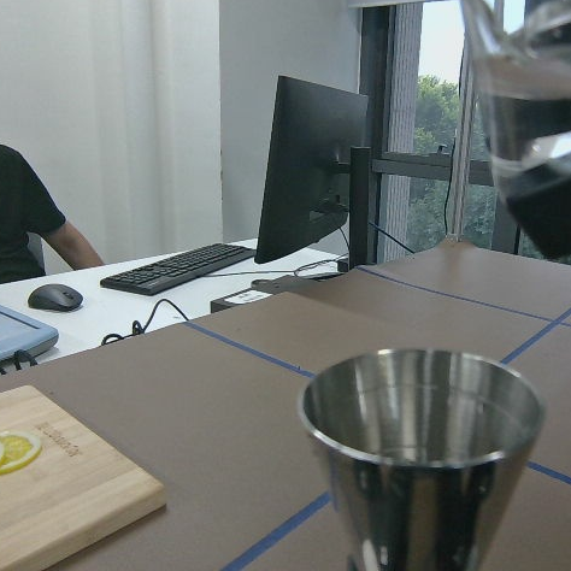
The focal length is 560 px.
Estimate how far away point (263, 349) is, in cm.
71.5
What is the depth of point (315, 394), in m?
0.220
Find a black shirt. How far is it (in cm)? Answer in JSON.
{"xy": [18, 204], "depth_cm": 148.8}
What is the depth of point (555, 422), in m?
0.578
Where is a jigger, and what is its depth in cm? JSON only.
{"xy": [400, 465], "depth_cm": 17.9}
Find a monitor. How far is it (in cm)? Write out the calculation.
Position in the image: (321, 119)
Endpoints: (311, 243), (330, 87)
Span in the image = sqrt((330 - 311)^2 + (243 - 87)^2) = 157 px
Real span: about 30.8 cm
Distance from the camera = focal length * real span / span in the image = 560 * 30.8 / 157 = 109.9 cm
